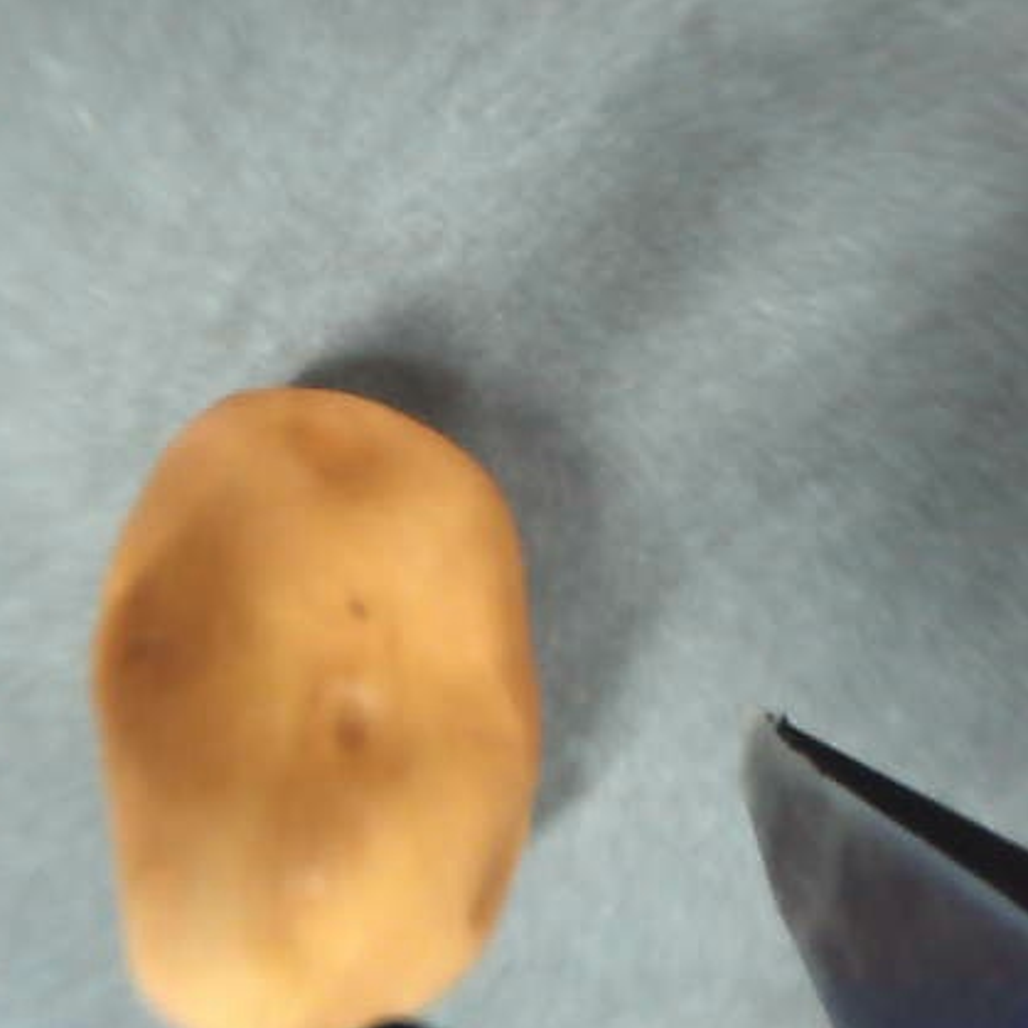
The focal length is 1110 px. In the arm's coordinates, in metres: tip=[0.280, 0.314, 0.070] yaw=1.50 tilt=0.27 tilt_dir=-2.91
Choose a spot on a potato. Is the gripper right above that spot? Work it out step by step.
Potato: pixel (318, 711)
Going straight down, the gripper lands at: (384, 732)
Gap right in the picture ≈ -0.008 m
Gap up in the picture ≈ 0.002 m
Picture right, in the arm's axes = (cos(yaw), sin(yaw)) = (cos(1.50), sin(1.50)) = (0.071, 0.997)
Picture up, in the arm's axes = (-sin(yaw), cos(yaw)) = (-0.997, 0.071)
Move = gap right * picture right + gap up * picture up = -0.008 * (0.071, 0.997) + 0.002 * (-0.997, 0.071) = (-0.003, -0.008) m
Goal = tip + move = (0.280, 0.314) + (-0.003, -0.008) = (0.277, 0.306) m
Distance to move = sqrt((-0.003)^2 + (-0.008)^2) = 0.009 m
Lined up (within 0.02 m)? 0.009 < 0.02, so yes
